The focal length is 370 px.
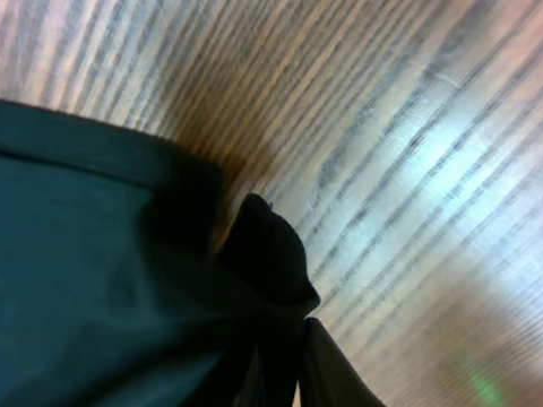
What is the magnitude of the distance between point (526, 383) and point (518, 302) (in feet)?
0.20

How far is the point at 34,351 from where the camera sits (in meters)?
0.16

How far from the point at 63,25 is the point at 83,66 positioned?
0.035 feet

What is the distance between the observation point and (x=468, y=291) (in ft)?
0.47

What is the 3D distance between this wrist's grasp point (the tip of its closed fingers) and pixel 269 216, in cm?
4.3

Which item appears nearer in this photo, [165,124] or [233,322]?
[165,124]

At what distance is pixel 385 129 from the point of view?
112 mm

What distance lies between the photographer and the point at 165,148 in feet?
0.37

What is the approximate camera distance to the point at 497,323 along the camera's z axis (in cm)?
15.4

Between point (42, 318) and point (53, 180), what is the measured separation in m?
0.07

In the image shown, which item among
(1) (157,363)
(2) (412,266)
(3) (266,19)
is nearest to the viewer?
(3) (266,19)

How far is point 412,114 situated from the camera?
0.361ft

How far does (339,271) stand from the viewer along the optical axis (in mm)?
139

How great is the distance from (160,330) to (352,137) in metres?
0.11

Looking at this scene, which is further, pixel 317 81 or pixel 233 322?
pixel 233 322

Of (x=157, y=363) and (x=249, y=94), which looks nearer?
(x=249, y=94)

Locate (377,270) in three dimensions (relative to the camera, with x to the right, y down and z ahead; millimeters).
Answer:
(41, 26, 139)

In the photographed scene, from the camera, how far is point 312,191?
12.3 centimetres

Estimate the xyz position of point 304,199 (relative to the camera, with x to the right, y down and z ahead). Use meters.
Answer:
(0.011, -0.001, 0.124)

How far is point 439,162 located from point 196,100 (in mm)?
79

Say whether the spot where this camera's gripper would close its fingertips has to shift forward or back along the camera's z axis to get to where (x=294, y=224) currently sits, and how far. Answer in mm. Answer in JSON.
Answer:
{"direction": "forward", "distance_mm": 34}

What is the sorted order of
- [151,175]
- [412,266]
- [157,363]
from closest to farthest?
[151,175], [412,266], [157,363]

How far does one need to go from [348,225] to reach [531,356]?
119 mm

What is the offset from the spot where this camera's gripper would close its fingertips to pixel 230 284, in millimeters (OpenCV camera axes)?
(-17, -5, 39)

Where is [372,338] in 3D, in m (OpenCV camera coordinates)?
(0.044, 0.058, 0.157)

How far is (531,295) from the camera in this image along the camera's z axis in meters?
0.15

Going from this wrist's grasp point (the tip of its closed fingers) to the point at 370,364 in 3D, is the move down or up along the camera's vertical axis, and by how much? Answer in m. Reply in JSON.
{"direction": "down", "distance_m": 0.039}
